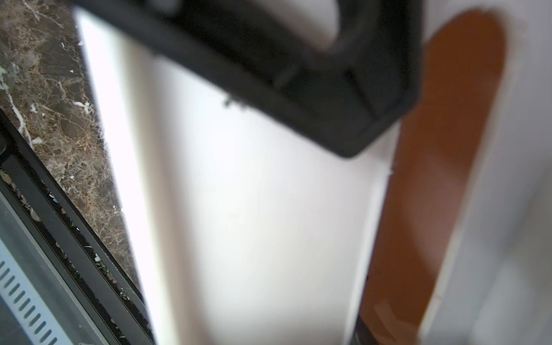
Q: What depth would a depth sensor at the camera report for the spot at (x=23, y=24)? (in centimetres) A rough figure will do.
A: Somewhere near 32 cm.
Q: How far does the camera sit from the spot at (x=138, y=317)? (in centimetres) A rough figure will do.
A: Looks like 27 cm.
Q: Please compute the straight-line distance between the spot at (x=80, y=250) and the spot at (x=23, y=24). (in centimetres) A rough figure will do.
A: Estimated: 30 cm.
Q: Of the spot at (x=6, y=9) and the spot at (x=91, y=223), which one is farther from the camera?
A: Probably the spot at (x=6, y=9).
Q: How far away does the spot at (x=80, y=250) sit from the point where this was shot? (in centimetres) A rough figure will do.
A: Roughly 28 cm from the viewpoint.
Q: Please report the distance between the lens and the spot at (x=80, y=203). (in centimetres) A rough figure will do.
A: Looks like 29 cm.
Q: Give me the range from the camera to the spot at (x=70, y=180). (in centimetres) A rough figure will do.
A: Roughly 29 cm.
